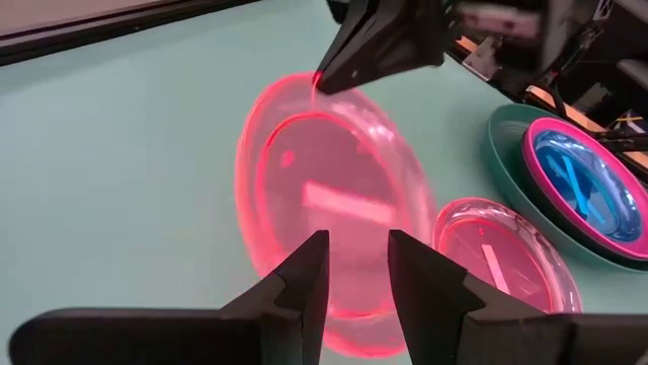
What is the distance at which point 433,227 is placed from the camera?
0.303 metres

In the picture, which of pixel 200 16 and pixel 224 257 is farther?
pixel 200 16

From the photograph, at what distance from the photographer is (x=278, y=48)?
39.9 cm

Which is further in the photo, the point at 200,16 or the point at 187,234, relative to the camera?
the point at 200,16

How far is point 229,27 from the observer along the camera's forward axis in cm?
39.2

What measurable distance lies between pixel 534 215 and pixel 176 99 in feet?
1.207

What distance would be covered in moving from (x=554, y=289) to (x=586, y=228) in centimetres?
7.6

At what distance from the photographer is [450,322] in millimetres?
63

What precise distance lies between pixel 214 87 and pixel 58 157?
0.144 m

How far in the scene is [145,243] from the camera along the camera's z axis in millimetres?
218

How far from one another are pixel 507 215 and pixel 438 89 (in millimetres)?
206

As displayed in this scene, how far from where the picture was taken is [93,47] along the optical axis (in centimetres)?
30.4

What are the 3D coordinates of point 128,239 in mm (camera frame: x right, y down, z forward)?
(-132, 36, 216)

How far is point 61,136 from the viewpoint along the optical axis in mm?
243

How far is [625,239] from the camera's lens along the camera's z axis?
0.365 metres

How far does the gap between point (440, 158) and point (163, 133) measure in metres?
0.283

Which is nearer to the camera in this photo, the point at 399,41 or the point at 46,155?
the point at 399,41

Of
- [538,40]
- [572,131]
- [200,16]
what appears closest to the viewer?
[538,40]

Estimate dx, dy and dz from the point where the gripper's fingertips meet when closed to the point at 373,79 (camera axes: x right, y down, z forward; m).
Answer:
(0.017, -0.081, 0.081)

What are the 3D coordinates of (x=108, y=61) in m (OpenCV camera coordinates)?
(-0.202, -0.115, 0.300)

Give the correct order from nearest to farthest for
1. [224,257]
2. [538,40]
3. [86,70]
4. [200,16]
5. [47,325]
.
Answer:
[47,325], [538,40], [224,257], [86,70], [200,16]

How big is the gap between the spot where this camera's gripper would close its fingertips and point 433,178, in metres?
0.260

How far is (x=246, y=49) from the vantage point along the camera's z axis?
0.378 m

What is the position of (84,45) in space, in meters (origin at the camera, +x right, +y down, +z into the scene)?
(-0.226, -0.131, 0.302)

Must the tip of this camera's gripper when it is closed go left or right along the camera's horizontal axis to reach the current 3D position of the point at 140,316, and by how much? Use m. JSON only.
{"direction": "left", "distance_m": 0.030}

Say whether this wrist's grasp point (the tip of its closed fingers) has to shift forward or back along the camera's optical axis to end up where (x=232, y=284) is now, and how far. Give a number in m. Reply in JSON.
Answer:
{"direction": "forward", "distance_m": 0.111}

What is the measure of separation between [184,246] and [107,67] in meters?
0.194
